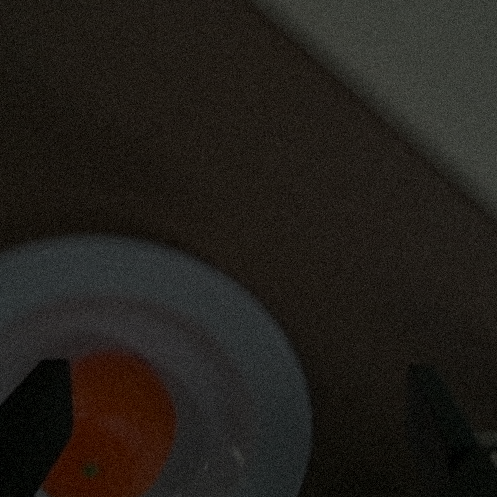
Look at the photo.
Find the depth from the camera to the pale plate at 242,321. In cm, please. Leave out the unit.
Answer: 29.8
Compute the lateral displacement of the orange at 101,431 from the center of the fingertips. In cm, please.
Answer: left by 7.0
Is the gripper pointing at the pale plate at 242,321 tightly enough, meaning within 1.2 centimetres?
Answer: No.
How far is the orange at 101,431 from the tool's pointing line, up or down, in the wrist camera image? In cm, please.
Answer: down by 6.1
